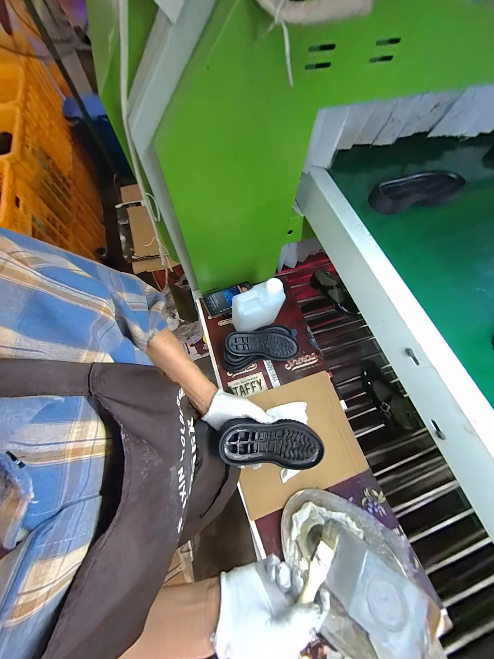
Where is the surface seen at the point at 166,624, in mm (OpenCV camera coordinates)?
(-97, 353, 251)

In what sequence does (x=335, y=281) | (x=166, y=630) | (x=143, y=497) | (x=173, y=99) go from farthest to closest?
(x=335, y=281) > (x=173, y=99) > (x=166, y=630) > (x=143, y=497)

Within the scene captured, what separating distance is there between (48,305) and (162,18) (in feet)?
1.275

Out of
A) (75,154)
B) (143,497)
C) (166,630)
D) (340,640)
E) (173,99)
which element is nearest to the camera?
(143,497)

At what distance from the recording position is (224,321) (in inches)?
26.71

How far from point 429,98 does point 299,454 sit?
724mm

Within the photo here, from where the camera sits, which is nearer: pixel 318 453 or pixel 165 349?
pixel 165 349

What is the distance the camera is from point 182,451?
9.51 inches

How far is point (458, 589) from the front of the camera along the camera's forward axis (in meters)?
0.519

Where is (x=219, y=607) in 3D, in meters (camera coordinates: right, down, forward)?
(-0.033, 0.330, 0.249)

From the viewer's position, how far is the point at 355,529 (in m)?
0.478

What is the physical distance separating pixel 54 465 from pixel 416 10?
60.3 centimetres

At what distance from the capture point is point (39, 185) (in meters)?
1.146

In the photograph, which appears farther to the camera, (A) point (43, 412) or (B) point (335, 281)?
(B) point (335, 281)

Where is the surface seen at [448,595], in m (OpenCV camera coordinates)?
(0.499, 0.658, 0.518)

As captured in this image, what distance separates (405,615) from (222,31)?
858 mm

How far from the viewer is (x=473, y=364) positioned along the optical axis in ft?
1.659

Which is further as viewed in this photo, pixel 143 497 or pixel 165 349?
pixel 165 349

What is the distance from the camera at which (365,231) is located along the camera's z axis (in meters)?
0.390

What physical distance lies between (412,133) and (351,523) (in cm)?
89.1

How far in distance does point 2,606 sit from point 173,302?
1384 mm

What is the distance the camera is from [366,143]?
44.7 centimetres

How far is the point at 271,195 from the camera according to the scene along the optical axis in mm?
435
